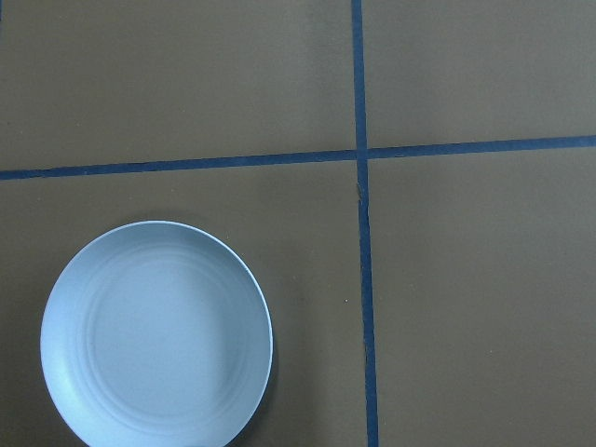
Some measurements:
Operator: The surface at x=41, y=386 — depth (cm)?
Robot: I'd say 44.6 centimeters.
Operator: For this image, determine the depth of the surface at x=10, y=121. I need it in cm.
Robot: Its depth is about 47.3 centimeters.
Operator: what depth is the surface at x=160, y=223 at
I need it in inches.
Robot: Approximately 16.7 inches.
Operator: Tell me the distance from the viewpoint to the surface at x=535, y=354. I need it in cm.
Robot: Maybe 39.6 centimeters.
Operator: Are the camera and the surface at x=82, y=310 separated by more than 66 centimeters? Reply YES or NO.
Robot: NO
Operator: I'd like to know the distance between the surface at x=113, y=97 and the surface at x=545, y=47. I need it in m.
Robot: Around 0.442 meters, point to point.
